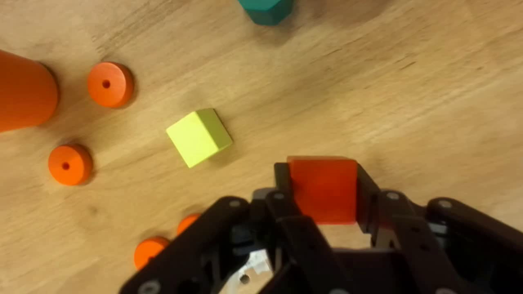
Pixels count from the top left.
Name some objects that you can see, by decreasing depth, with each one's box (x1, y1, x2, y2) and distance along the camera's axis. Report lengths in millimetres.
- orange round wooden disc: [48, 145, 93, 185]; 267 mm
- orange round wooden disc: [134, 236, 169, 270]; 260 mm
- orange round wooden disc: [87, 62, 134, 108]; 244 mm
- orange cylinder: [0, 50, 58, 132]; 227 mm
- yellow cube: [166, 109, 232, 168]; 219 mm

